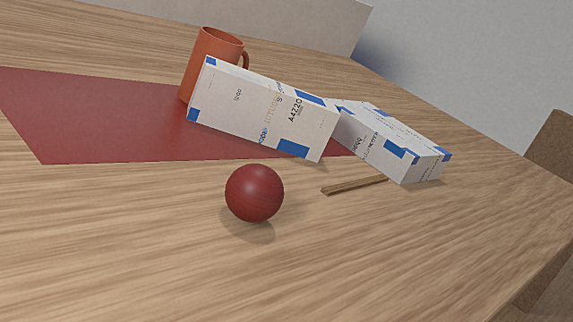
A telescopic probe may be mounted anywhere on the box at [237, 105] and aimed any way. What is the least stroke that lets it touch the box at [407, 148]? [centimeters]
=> 10.1
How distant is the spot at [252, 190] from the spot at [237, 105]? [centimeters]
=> 24.4
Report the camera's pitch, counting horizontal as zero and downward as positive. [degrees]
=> 21
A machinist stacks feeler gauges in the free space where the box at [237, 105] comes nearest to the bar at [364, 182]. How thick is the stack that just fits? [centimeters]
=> 5.8
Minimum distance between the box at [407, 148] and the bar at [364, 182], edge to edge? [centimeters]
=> 1.4
